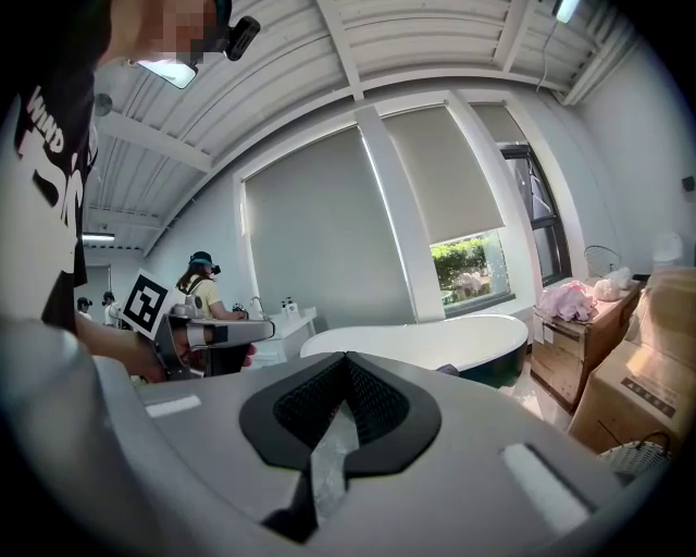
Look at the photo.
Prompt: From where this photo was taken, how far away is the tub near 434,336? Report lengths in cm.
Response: Depth: 105 cm.

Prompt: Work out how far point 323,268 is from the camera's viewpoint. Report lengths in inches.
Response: About 59 in.

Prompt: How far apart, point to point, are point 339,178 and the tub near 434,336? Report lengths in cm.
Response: ~156 cm

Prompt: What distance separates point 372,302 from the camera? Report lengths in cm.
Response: 139 cm from the camera.

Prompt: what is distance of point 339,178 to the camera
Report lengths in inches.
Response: The depth is 56 in.

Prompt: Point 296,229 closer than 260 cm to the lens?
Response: Yep.

